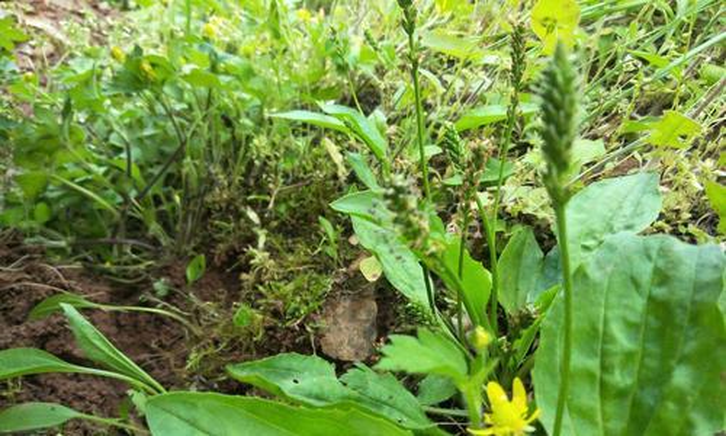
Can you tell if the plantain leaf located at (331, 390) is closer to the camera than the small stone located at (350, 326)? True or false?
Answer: True
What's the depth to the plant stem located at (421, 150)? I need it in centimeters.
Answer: ~42.7 cm
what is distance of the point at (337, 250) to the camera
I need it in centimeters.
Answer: ~55.2 cm
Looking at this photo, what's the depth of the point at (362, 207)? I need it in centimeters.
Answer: ~43.8 cm
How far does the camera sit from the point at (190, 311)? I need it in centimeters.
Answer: ~57.6 cm
